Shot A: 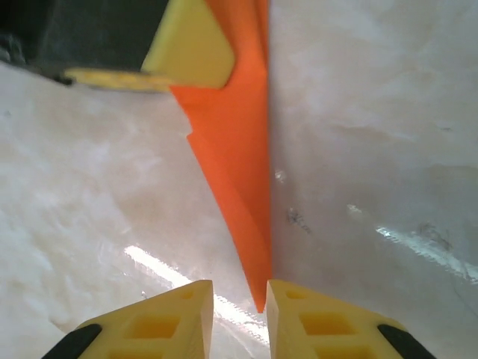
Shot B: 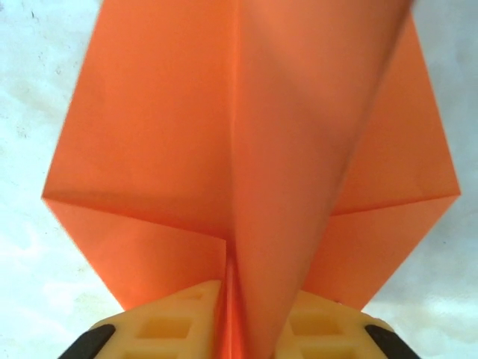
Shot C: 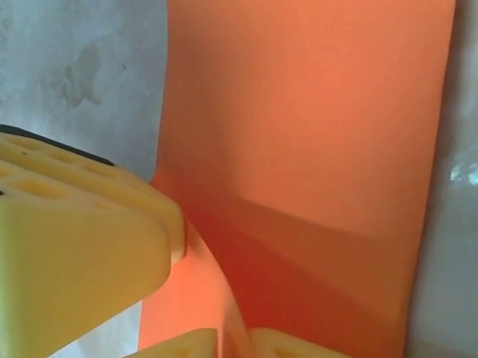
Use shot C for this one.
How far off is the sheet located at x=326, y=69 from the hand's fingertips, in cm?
About 6.0cm.
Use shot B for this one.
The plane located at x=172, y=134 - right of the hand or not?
Nope.
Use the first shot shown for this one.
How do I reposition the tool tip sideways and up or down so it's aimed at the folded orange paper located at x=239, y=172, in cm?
The move is 0.0cm to the left and 1.9cm up.
